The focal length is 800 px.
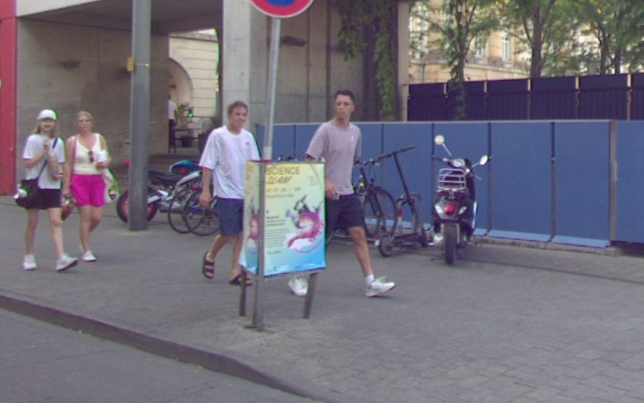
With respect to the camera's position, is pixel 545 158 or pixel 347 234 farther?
pixel 545 158

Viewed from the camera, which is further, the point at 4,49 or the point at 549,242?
the point at 4,49

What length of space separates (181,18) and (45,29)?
10.4ft

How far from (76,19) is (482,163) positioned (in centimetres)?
1453

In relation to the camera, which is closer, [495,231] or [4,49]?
[495,231]

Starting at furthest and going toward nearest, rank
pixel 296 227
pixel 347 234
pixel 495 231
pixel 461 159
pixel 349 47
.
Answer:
pixel 349 47
pixel 495 231
pixel 461 159
pixel 347 234
pixel 296 227

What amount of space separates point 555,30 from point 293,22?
113ft

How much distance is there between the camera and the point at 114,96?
73.6ft

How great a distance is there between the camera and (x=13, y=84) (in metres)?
20.9

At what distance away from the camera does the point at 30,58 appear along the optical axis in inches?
827

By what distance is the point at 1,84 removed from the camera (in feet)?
70.0

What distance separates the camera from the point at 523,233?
996cm

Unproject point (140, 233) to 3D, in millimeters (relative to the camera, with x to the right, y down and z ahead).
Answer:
(-2591, 431, 12715)

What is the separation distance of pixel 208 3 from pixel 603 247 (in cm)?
1284

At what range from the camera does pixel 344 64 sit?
635 inches

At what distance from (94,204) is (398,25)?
7.96 m

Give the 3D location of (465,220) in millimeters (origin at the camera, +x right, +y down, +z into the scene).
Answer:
(1576, 214, 8702)

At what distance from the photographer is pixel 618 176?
8.87m

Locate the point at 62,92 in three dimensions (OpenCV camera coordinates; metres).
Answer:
(-6.35, -2.72, 21.58)

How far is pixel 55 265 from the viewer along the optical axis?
9.66 m

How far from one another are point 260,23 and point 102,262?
220 inches

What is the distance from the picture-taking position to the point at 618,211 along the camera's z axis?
8893mm

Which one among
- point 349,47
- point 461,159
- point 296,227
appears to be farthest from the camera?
point 349,47
